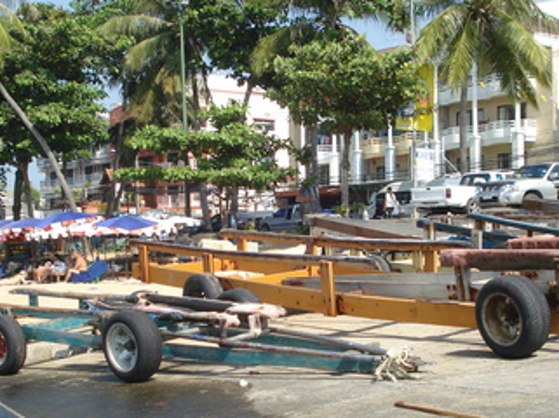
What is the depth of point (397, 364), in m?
7.887
